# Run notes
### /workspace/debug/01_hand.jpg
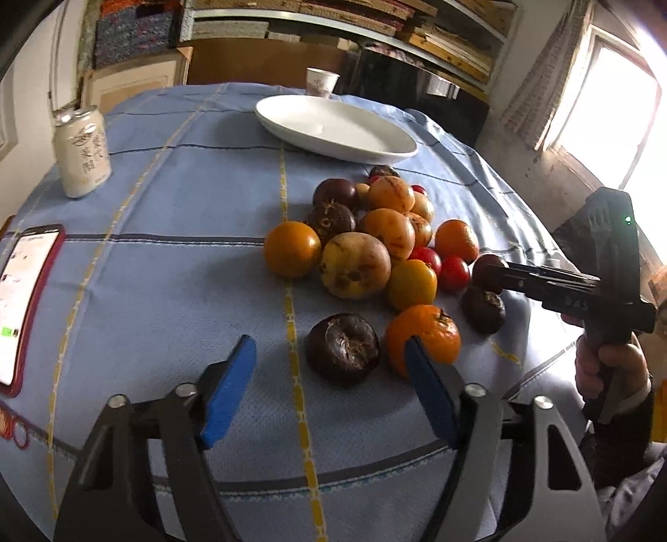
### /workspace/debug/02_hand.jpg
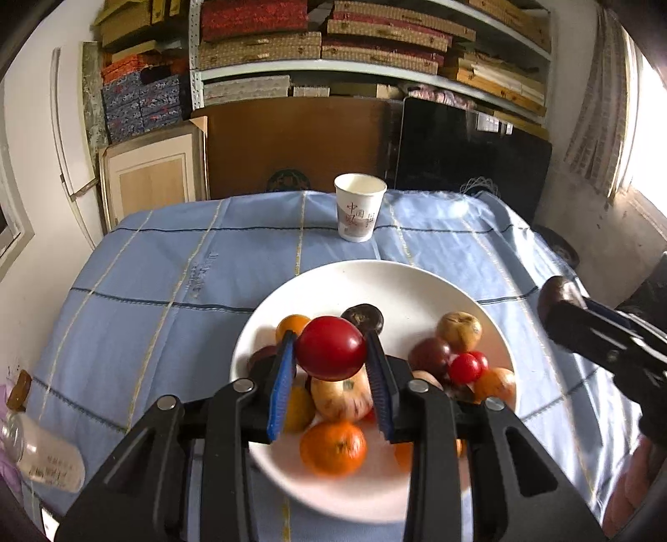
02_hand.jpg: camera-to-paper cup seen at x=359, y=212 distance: 13.4 in.
